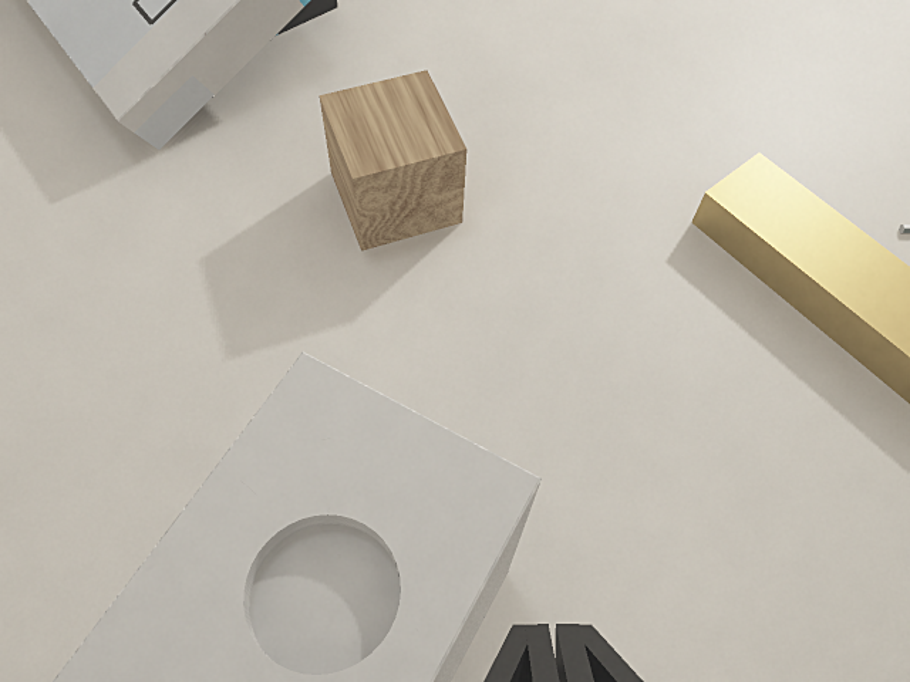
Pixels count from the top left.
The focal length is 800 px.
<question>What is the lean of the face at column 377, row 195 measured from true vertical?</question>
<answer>0 deg.</answer>
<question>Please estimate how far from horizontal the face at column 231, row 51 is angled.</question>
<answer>90 deg.</answer>
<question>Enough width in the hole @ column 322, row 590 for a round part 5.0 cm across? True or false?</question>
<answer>False.</answer>
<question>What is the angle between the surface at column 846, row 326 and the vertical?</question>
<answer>0 deg.</answer>
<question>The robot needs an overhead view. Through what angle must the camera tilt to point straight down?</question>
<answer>30 deg.</answer>
